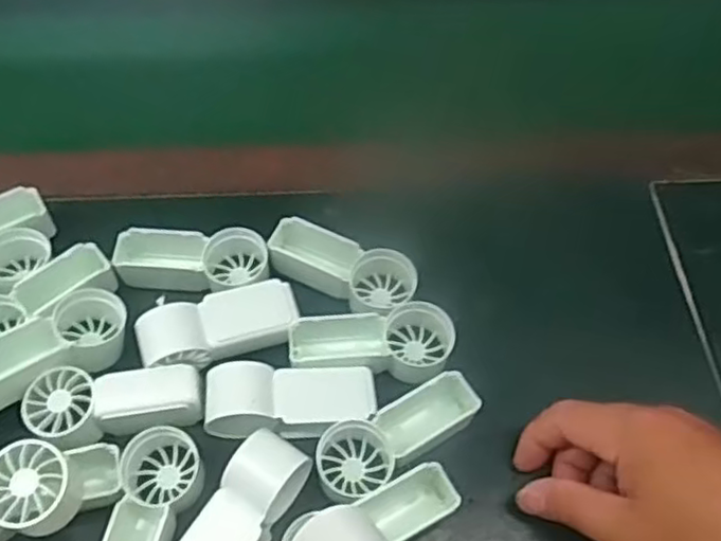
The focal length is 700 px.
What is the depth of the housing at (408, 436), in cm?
38.3
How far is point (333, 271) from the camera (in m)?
0.421
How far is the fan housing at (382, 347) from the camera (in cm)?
41.0
